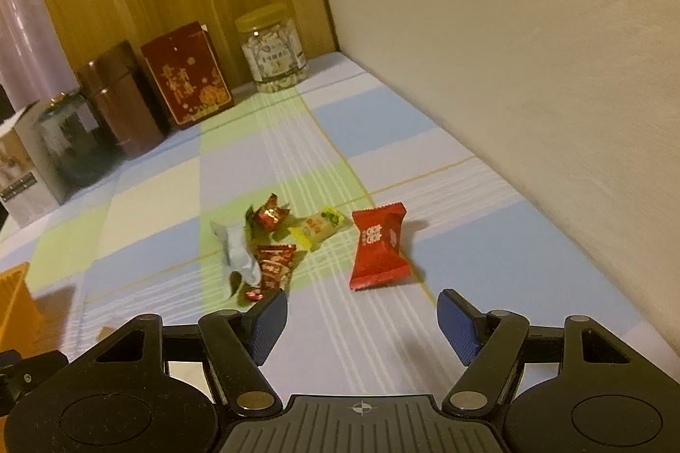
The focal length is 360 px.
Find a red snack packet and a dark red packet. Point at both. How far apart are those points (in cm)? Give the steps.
Red snack packet: at (378, 245), depth ≈ 26.5 cm
Dark red packet: at (274, 267), depth ≈ 28.7 cm
Difference in the image plane ≈ 8.6 cm
Depth difference = 28.7 − 26.5 = 2.2 cm
Total distance = √(difference in the image plane² + depth difference²) = √(8.6² + 2.2²) = 8.9 cm
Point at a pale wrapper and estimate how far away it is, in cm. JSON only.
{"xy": [239, 252], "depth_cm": 29.4}
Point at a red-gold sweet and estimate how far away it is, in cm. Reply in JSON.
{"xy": [270, 213], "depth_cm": 32.8}
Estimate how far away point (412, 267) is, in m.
0.276
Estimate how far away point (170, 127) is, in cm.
59.2
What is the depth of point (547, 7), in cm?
18.6
